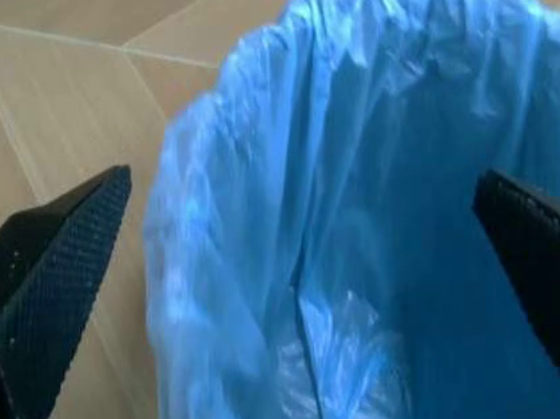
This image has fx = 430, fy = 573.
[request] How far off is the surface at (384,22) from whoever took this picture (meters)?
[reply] 0.209
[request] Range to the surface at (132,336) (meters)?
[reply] 0.372
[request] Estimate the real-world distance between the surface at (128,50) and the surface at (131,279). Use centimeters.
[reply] 20.8
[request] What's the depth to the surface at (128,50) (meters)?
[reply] 0.481
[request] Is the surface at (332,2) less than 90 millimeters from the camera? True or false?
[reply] false
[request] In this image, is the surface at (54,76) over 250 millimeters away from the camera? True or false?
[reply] true
